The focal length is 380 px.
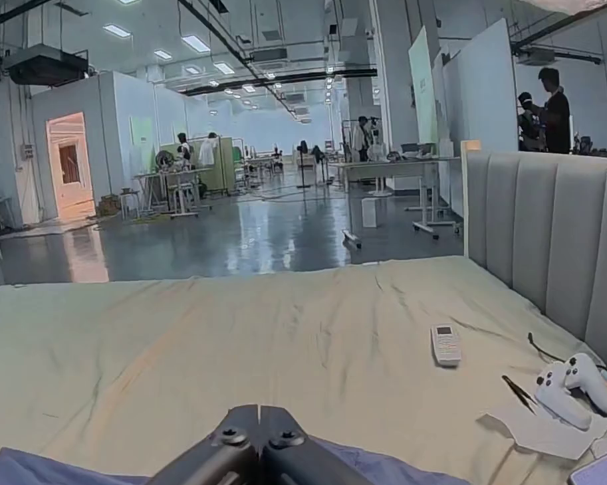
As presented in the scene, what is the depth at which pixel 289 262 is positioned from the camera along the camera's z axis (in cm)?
311.2

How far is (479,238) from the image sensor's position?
1098 mm

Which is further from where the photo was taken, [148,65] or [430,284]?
[148,65]

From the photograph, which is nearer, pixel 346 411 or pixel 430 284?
pixel 346 411

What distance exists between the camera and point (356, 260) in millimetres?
2967

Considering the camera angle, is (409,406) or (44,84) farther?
(44,84)

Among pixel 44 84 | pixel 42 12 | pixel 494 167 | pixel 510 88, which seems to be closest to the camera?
pixel 494 167

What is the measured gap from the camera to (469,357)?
2.131 feet

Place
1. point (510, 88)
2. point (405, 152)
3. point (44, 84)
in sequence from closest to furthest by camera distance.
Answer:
point (510, 88) → point (405, 152) → point (44, 84)

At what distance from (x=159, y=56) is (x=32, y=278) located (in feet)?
18.965

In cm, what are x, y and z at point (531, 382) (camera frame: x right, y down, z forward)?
(39.3, 23.2, 54.4)

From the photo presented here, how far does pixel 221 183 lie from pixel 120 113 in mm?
2428

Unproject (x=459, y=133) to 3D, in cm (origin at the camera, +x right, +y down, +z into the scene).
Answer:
(164.9, -112.6, 366.3)

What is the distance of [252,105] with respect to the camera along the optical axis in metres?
7.091

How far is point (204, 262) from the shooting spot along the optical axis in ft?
10.893

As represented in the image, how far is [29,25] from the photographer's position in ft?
17.877

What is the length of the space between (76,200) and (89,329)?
7356 mm

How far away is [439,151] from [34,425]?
3.880m

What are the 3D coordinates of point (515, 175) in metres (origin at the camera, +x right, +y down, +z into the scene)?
(0.533, -0.166, 0.848)

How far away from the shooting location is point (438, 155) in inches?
144.05

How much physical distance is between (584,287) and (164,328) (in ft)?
3.036

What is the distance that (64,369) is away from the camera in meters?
0.654

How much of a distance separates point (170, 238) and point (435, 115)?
132.39 inches
